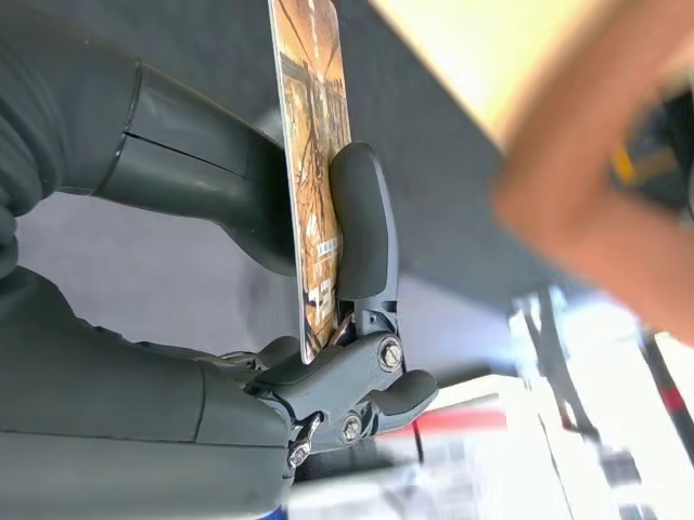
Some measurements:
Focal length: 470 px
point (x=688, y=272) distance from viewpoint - 44.3 cm
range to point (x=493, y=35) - 35.3 cm
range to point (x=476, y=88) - 39.5 cm
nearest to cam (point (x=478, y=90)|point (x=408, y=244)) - Point (x=478, y=90)
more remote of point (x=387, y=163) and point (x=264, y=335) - Point (x=387, y=163)
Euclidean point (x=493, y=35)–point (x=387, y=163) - 132.3 cm
